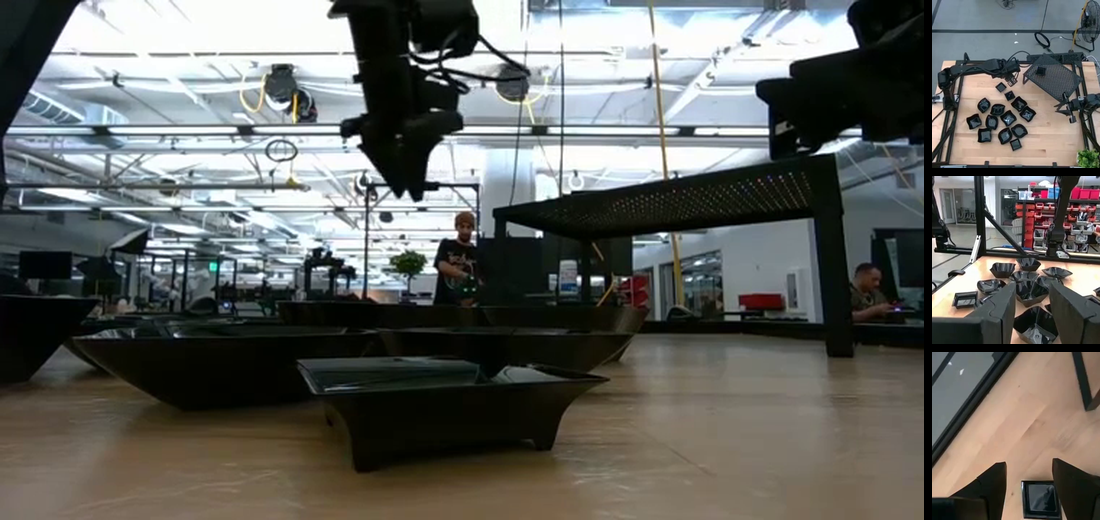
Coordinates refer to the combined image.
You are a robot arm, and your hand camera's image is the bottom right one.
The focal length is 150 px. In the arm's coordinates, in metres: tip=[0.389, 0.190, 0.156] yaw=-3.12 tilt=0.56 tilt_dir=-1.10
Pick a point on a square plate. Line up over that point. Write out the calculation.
Square plate: pixel (1039, 497)
Going straight down, the gripper lands at: (1044, 461)
Error right in the image ~ -0.007 m
Error up in the image ~ -0.058 m
Image right, in the arm's axes = (cos(yaw), sin(yaw)) = (cos(-3.12), sin(-3.12)) = (-1.000, -0.022)
Image up, in the arm's axes = (-sin(yaw), cos(yaw)) = (0.022, -1.000)
Move = error right * image right + error up * image up = -0.007 * (-1.000, -0.022) + (-0.058) * (0.022, -1.000) = (0.006, 0.058) m
Target = tip + move = (0.389, 0.190) + (0.006, 0.058) = (0.395, 0.248) m
Distance to move = sqrt(0.006**2 + 0.058**2) = 0.058 m
Lined up to begin with (within 0.02 m)? 0.058 >= 0.02, so no
